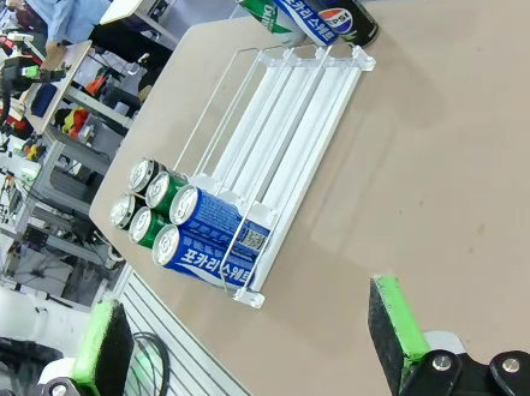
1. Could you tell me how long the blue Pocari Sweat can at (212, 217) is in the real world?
13.2 centimetres
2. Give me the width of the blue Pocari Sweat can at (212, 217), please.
4.9 centimetres
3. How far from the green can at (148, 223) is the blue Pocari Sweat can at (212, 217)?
10.1 centimetres
